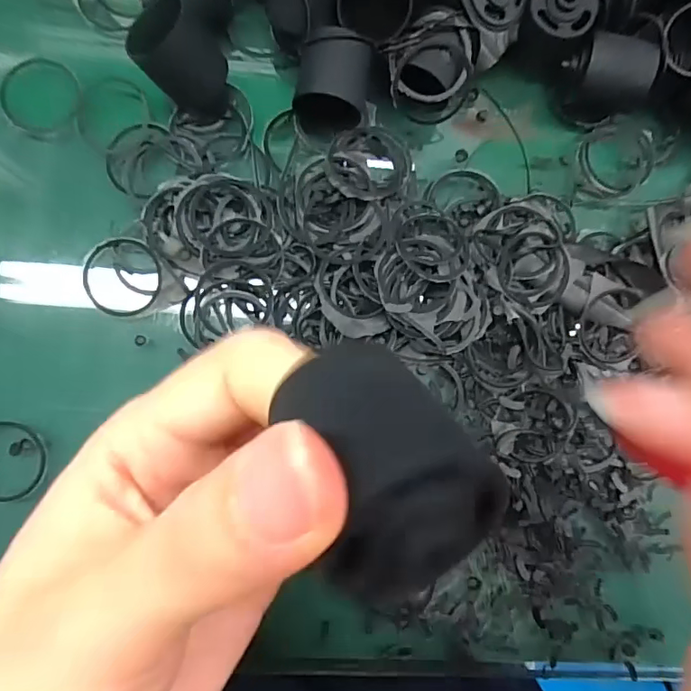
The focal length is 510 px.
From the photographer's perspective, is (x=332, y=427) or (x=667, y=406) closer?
(x=667, y=406)

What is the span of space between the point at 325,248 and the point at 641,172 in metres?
0.161

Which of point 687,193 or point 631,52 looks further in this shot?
point 687,193

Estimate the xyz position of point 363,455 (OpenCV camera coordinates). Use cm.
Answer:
(0.8, 5.1, 23.4)

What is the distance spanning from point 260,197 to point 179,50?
6.2 centimetres

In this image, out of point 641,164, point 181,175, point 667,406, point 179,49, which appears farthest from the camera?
point 641,164

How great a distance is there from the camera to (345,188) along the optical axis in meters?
0.223

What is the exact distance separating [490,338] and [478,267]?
0.110 ft

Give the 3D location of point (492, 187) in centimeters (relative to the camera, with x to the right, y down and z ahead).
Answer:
(6.9, -7.4, 23.7)

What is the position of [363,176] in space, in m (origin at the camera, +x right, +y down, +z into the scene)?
(0.008, -0.076, 0.228)

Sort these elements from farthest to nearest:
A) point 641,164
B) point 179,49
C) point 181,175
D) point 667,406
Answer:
1. point 641,164
2. point 181,175
3. point 179,49
4. point 667,406

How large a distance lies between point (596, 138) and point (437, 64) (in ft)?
0.301

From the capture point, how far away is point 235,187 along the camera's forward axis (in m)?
0.221

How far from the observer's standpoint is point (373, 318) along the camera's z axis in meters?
0.222

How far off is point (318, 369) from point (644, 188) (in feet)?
0.592

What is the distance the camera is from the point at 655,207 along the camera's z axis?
24.0cm

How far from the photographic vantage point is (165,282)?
0.729ft

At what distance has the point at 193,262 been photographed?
0.220 meters

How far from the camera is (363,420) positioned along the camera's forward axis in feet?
0.771

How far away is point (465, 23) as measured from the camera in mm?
213

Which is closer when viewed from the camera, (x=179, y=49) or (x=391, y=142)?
(x=179, y=49)

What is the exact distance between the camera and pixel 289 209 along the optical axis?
0.747 ft

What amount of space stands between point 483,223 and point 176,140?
0.145 meters
